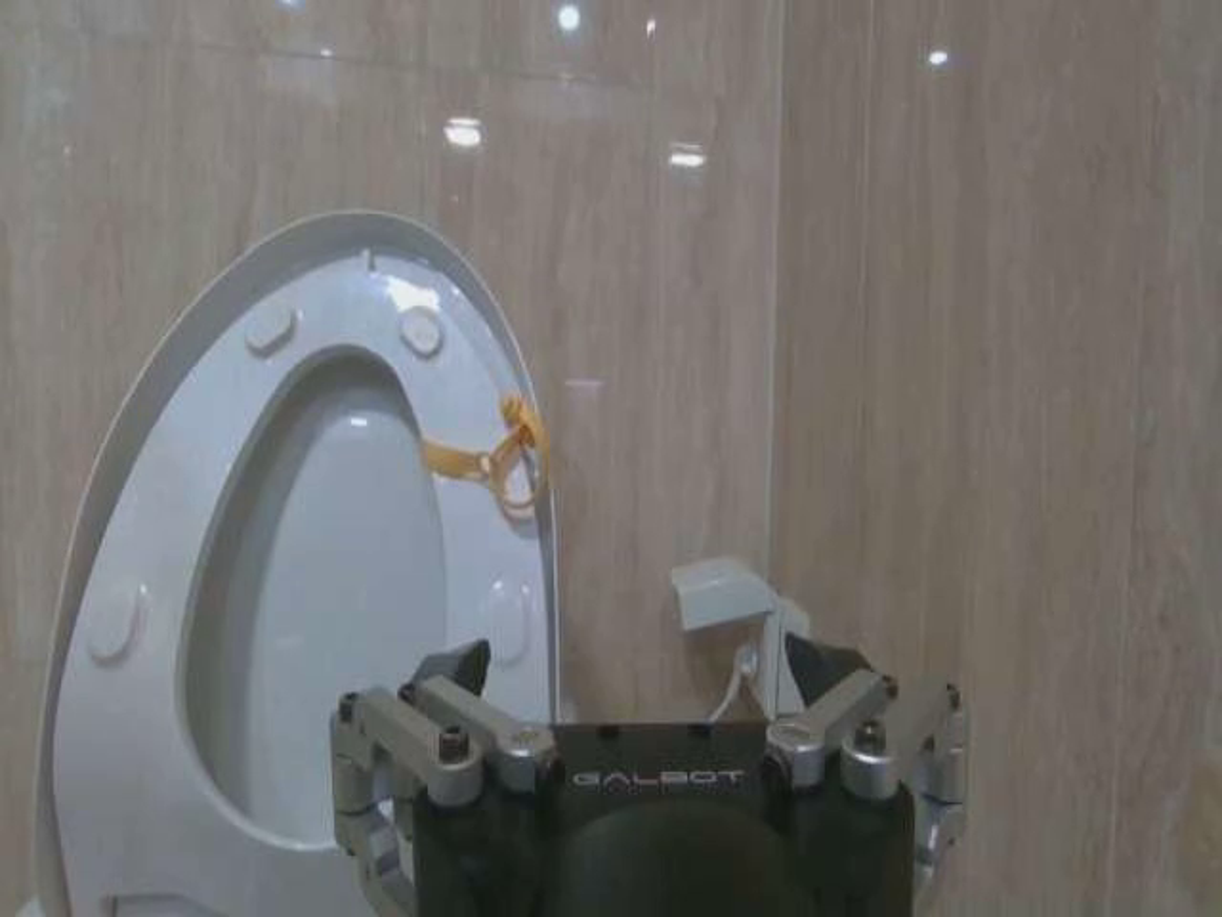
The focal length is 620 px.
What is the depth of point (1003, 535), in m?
0.39
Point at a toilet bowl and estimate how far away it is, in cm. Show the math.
Position in the image: (277, 545)
Edges: (67, 564), (554, 564)
Size in pixels = 554 - 67 = 487 px
True size ≈ 38.6 cm
Distance = focal length * true size / size in pixels = 620 * 38.6 / 487 = 49.1 cm
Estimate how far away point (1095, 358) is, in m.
0.33
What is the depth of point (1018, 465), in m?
0.38
